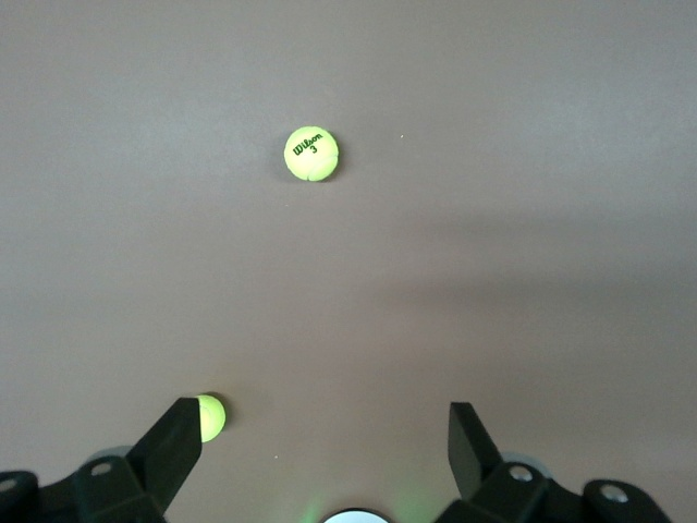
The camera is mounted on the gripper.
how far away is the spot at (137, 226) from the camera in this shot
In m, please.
0.598 m
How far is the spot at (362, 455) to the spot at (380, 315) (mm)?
237 mm
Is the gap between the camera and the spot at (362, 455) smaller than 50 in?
Yes
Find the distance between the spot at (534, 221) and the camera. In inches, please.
23.3 in
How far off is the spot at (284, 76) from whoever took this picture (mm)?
555 mm
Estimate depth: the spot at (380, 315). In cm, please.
62.2 cm
